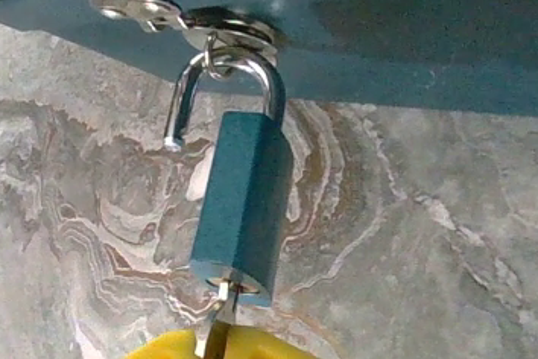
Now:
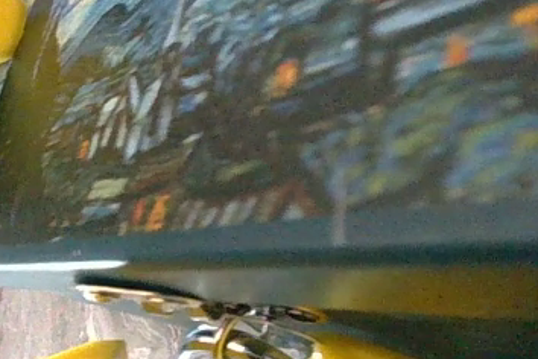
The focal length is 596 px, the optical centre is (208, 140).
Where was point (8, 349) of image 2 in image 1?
out of view
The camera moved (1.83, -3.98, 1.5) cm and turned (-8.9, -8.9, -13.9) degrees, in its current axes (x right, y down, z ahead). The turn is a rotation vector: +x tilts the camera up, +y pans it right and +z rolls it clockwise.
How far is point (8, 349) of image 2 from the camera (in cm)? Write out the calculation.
In image 1: out of view, so can't triangulate
Depth by eye ≈ 26.6 cm
